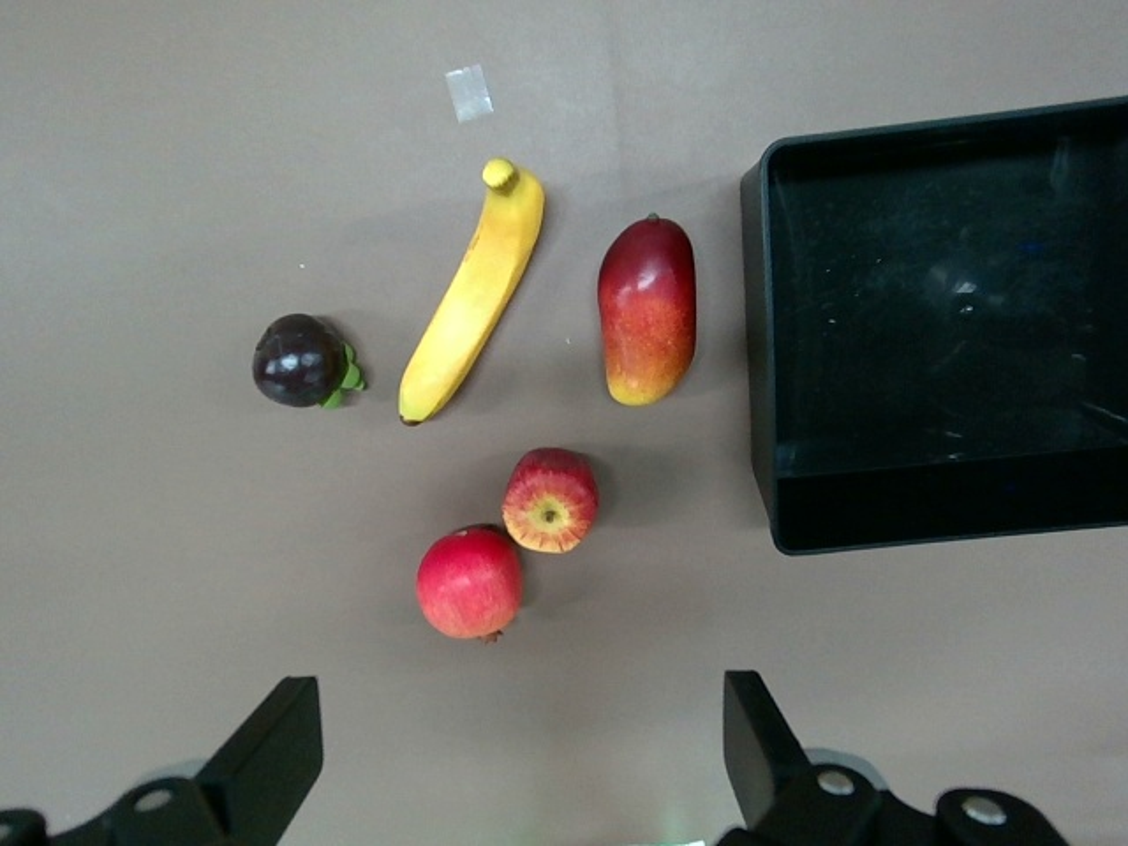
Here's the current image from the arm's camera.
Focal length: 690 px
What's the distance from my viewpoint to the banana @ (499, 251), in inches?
17.0 in.
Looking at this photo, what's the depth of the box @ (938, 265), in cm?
45.7 cm.
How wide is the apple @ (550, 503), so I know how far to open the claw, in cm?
6.3 cm.
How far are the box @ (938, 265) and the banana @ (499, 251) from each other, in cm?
29.4 cm.
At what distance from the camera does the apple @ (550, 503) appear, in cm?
45.9 cm.
